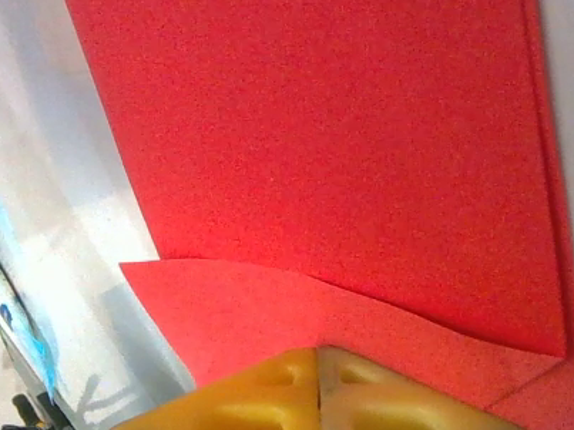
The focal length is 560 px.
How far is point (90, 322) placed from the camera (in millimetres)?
244

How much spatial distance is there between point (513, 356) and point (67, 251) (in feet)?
0.642

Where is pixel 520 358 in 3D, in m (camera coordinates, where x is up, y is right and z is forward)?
(-0.016, 0.026, 0.062)

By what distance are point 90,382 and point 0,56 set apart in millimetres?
189

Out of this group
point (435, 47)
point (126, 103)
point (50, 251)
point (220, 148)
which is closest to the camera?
point (435, 47)

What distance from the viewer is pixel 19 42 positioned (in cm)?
16.6

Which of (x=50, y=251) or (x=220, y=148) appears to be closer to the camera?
(x=220, y=148)

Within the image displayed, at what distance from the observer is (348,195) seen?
0.075 meters

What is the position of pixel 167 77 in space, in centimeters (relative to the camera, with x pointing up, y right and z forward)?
(2.5, -2.1, 10.0)

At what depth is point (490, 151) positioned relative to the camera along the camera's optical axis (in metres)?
0.055

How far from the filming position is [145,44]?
10.1cm

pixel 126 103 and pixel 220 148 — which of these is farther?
pixel 126 103

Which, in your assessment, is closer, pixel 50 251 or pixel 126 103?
pixel 126 103

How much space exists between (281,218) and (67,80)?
0.279 feet

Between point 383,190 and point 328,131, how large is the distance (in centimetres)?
1.1

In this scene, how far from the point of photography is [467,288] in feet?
0.212

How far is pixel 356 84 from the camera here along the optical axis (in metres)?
0.065

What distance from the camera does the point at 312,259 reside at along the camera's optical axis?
0.087 meters

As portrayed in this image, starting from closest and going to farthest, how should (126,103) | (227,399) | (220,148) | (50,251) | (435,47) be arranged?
(435,47), (227,399), (220,148), (126,103), (50,251)

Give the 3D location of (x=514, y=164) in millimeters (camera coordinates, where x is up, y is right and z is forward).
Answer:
(5, 22, 53)

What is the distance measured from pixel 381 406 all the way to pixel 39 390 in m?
0.581

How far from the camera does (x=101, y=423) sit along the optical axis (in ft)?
1.108
